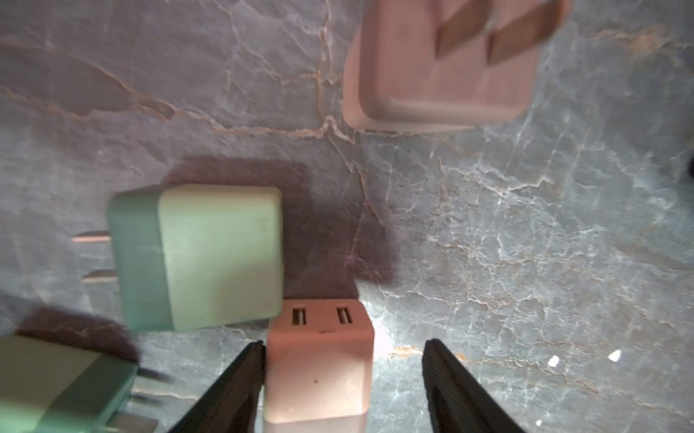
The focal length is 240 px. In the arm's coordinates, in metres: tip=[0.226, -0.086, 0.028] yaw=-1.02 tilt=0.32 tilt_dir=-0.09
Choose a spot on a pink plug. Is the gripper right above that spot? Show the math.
Pink plug: pixel (318, 367)
Spot straight below the gripper: (344, 351)
Error right in the image ~ -0.011 m
Error up in the image ~ 0.002 m
Image right, in the arm's axes = (cos(yaw), sin(yaw)) = (cos(-1.02), sin(-1.02)) = (0.523, -0.852)
Image up, in the arm's axes = (-sin(yaw), cos(yaw)) = (0.852, 0.523)
Move = error right * image right + error up * image up = -0.011 * (0.523, -0.852) + 0.002 * (0.852, 0.523) = (-0.004, 0.010) m
New position = tip + move = (0.226, -0.086) + (-0.004, 0.010) = (0.222, -0.076) m
Distance to move = sqrt((-0.004)**2 + 0.010**2) = 0.011 m
Lined up (within 0.02 m)? 0.011 < 0.02, so yes
